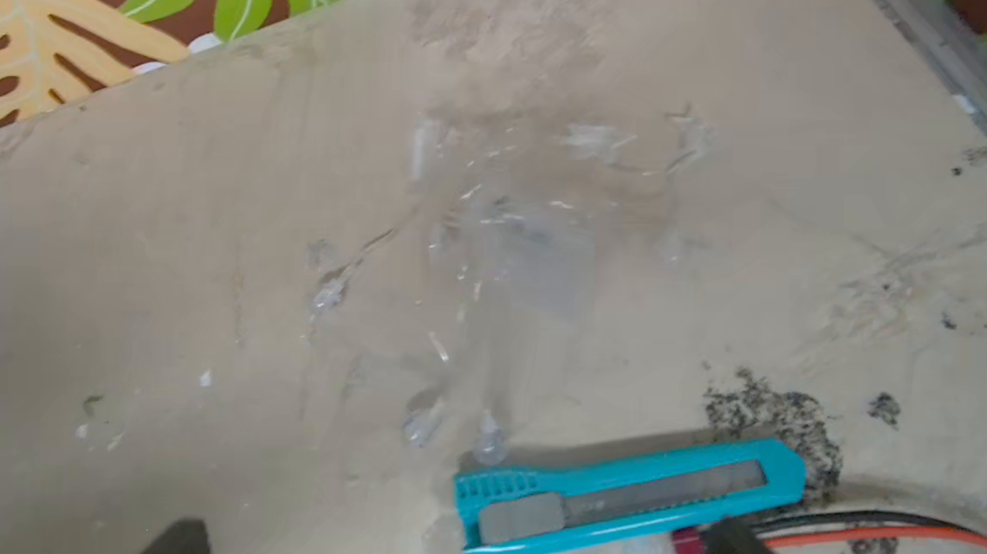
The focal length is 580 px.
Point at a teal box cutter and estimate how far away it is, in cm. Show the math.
Location: (528, 512)
Edge pixels: (462, 520), (806, 471)
Size in pixels = √((806 − 462)² + (520 − 471)²) = 347 px
Physical size ≈ 13.9 cm
Depth = focal length × physical size / size in pixels = 580 × 13.9 / 347 = 23.2 cm
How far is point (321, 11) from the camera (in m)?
0.412
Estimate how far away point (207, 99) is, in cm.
39.8
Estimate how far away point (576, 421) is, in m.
0.266
